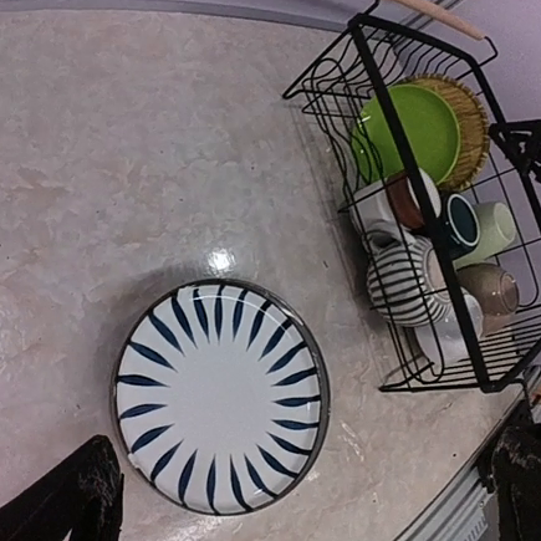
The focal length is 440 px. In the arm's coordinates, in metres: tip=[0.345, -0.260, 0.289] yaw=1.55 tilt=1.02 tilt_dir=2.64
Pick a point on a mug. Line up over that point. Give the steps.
Mug: at (404, 274)
Where the gripper would land: (92, 422)
Offset right in the image ≈ 0.278 m
Offset up in the image ≈ 0.154 m
Image right, in the arm's axes = (cos(yaw), sin(yaw)) = (cos(1.55), sin(1.55)) = (0.021, 1.000)
Image up, in the arm's axes = (-sin(yaw), cos(yaw)) = (-1.000, 0.021)
Move = offset right · image right + offset up · image up = 0.278 · (0.021, 1.000) + 0.154 · (-1.000, 0.021) = (-0.148, 0.281) m
Goal = tip + move = (0.345, -0.260) + (-0.148, 0.281) = (0.197, 0.021) m
Distance to move = √((-0.148)² + 0.281²) = 0.318 m
Lined up before moving (within 0.02 m)? 0.318 ≥ 0.02, so no
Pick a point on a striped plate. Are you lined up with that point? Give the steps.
Striped plate: at (221, 382)
Where the gripper would land: (92, 422)
Offset right in the image ≈ 0.106 m
Offset up in the image ≈ 0.042 m
Image right, in the arm's axes = (cos(yaw), sin(yaw)) = (cos(1.55), sin(1.55)) = (0.021, 1.000)
Image up, in the arm's axes = (-sin(yaw), cos(yaw)) = (-1.000, 0.021)
Move = offset right · image right + offset up · image up = 0.106 · (0.021, 1.000) + 0.042 · (-1.000, 0.021) = (-0.040, 0.107) m
Goal = tip + move = (0.345, -0.260) + (-0.040, 0.107) = (0.305, -0.153) m
Distance to move = √((-0.040)² + 0.107²) = 0.114 m
Lined up (within 0.02 m)? 0.114 ≥ 0.02, so no
